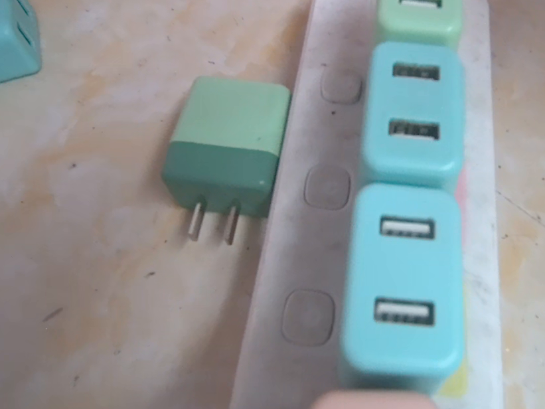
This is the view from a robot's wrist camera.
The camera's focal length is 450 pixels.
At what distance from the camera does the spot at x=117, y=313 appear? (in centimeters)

Roughly 17.9 cm

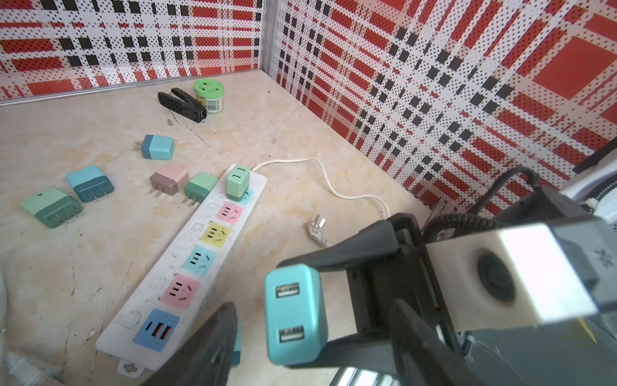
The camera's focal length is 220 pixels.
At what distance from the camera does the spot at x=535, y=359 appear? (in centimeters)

Roughly 39.0 cm

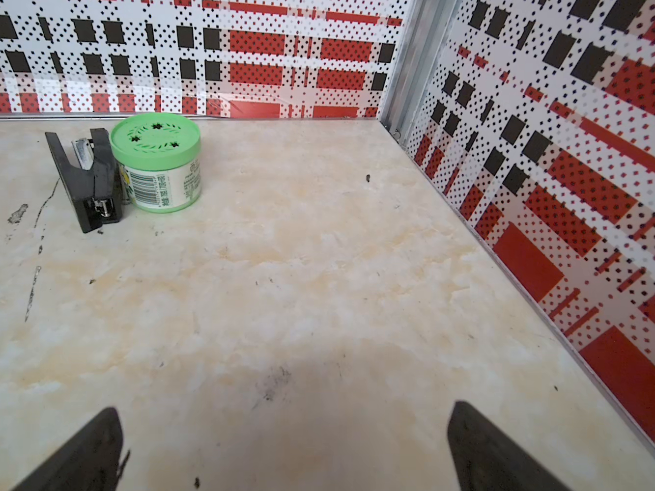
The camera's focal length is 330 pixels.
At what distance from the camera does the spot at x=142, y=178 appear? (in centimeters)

Roughly 23.0 cm

